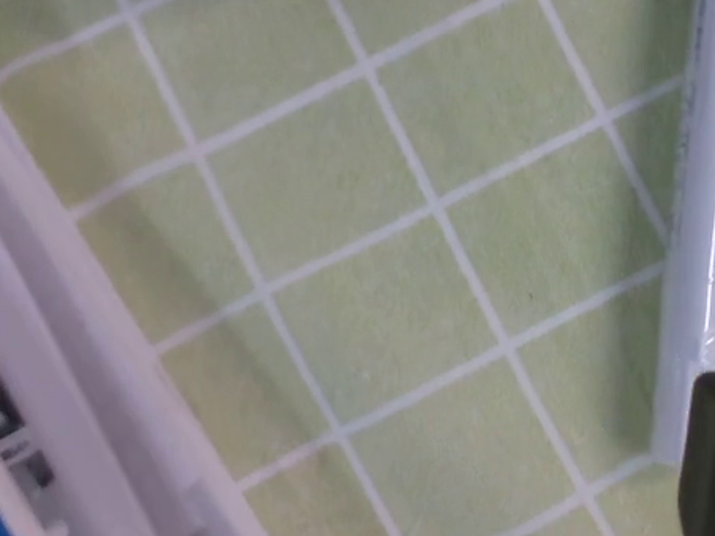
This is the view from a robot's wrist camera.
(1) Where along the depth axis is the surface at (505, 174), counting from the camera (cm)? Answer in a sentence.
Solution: Measured from the camera, the surface at (505, 174) is 23.9 cm away.
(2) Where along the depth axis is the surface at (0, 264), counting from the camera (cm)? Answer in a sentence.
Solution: Measured from the camera, the surface at (0, 264) is 21.8 cm away.
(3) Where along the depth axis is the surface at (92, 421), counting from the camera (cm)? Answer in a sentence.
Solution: Measured from the camera, the surface at (92, 421) is 21.5 cm away.
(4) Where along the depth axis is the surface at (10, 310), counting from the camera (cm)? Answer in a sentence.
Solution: Measured from the camera, the surface at (10, 310) is 21.5 cm away.
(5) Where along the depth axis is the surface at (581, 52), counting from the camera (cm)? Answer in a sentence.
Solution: Measured from the camera, the surface at (581, 52) is 23.9 cm away.
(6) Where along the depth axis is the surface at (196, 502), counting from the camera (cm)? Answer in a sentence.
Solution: Measured from the camera, the surface at (196, 502) is 21.8 cm away.
